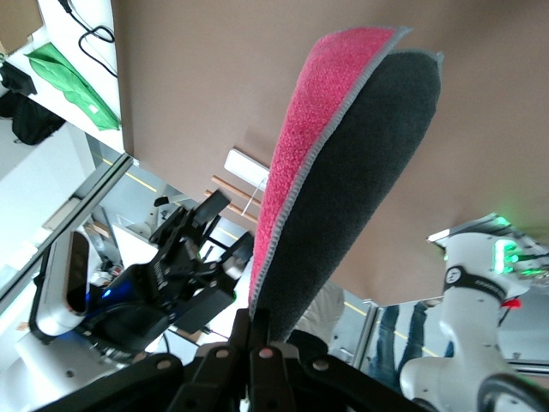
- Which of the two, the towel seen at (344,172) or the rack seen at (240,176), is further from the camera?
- the rack
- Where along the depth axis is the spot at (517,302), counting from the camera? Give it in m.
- 0.714 metres
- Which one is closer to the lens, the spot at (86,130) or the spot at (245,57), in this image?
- the spot at (245,57)
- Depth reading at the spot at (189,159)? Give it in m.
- 1.087 metres
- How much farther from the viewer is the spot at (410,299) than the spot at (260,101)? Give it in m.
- 0.473 metres
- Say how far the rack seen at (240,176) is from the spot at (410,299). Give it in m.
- 0.770 metres
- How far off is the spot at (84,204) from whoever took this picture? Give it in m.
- 1.153 metres
